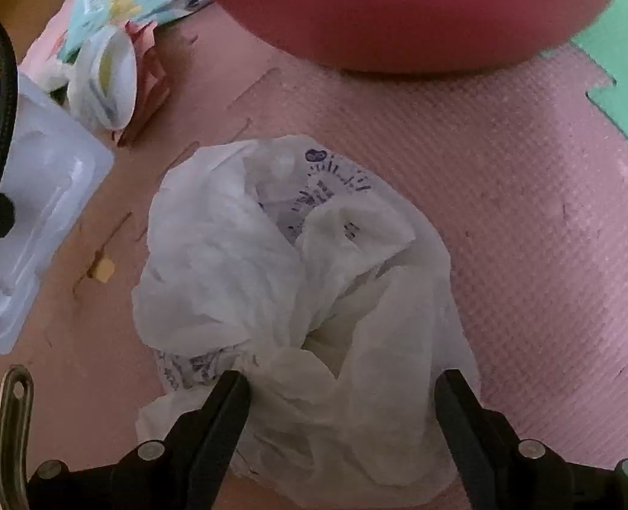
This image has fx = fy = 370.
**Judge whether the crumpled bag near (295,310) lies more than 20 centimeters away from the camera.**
No.

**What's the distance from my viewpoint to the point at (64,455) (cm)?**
It's roughly 19.2 centimeters from the lens.

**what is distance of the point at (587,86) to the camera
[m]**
Roughly 0.118 meters.

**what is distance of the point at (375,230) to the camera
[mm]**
Roughly 98 millimeters from the viewpoint.

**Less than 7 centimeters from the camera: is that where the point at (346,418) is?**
No.

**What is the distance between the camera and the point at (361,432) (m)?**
The point at (361,432) sits about 0.091 meters away.

